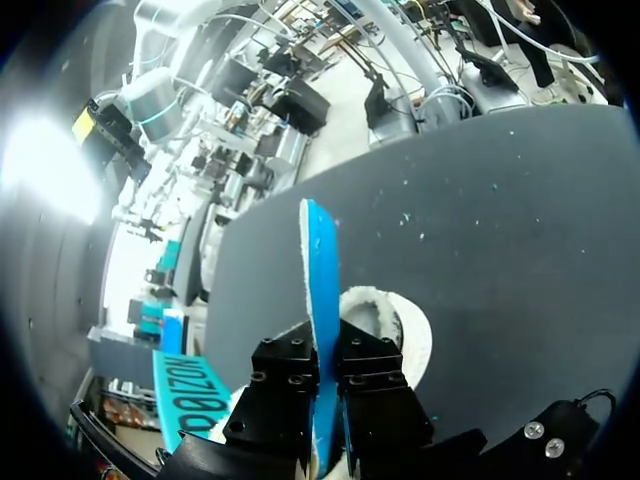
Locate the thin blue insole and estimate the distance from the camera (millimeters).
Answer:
(323, 291), 87 millimeters

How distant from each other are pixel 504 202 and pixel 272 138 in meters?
1.973

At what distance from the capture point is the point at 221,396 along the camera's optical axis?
0.949ft

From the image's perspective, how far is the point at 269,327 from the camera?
0.278m

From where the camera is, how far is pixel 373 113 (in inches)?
31.70

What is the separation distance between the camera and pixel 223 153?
3247 mm

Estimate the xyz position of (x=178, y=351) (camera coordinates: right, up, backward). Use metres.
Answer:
(-0.912, -0.655, -0.950)

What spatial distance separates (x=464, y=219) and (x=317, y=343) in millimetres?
140

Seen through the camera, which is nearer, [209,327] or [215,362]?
[215,362]

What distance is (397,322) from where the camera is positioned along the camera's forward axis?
106mm

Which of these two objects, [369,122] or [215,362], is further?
[369,122]

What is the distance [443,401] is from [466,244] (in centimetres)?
12.0

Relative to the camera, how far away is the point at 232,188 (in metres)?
2.765

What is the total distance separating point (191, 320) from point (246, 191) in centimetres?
218.2

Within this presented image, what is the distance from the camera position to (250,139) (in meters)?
1.861

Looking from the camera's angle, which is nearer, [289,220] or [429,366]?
[429,366]

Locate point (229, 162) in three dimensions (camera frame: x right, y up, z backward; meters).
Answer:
(-1.760, 1.517, -3.364)

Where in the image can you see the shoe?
[406,335]

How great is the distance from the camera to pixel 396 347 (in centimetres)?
7.9
